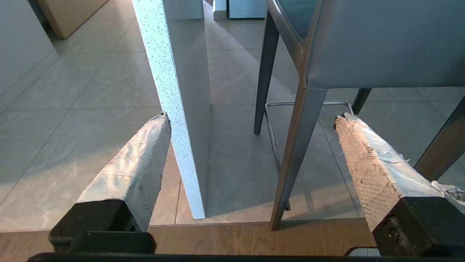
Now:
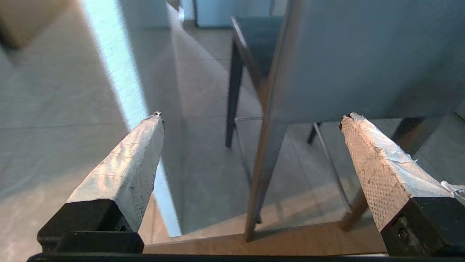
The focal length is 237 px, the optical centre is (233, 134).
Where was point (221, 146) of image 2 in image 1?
[249, 133]
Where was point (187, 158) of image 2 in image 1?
[214, 143]
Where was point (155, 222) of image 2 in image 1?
[179, 203]
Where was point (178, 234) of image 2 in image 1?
[202, 217]
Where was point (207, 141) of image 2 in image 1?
[235, 128]
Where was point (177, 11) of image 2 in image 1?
[210, 4]
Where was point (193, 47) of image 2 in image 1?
[224, 37]
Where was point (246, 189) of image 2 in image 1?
[273, 177]
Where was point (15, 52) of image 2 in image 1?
[60, 42]
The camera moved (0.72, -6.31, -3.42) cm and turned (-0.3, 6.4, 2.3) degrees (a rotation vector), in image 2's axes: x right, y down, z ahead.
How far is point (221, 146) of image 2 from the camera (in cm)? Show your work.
Match in image 1: (249, 133)
Lens distortion: small
Without the rotation = (249, 133) rotated by (0.3, -6.4, -2.3) degrees = (222, 132)
Shift in y = 132 − 146 = -14 px
Pixels from centre = 132 − 134 = -2 px
Depth = (focal length × move down − pixels from centre × move ahead) / shift = (237 × (-6.31) − (-2) × (-3.42)) / (-14) = (-1495.47 − 6.84) / (-14) = -1502.31 / (-14) = 107.3 cm
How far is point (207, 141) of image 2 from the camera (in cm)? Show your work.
Match in image 1: (235, 128)
Lens distortion: small
Without the rotation = (235, 128) rotated by (0.3, -6.4, -2.3) degrees = (208, 127)
Shift in y = 127 − 141 = -14 px
Pixels from centre = 127 − 134 = -7 px
Depth = (focal length × move down − pixels from centre × move ahead) / shift = (237 × (-6.31) − (-7) × (-3.42)) / (-14) = (-1495.47 − 23.94) / (-14) = -1519.41 / (-14) = 108.5 cm
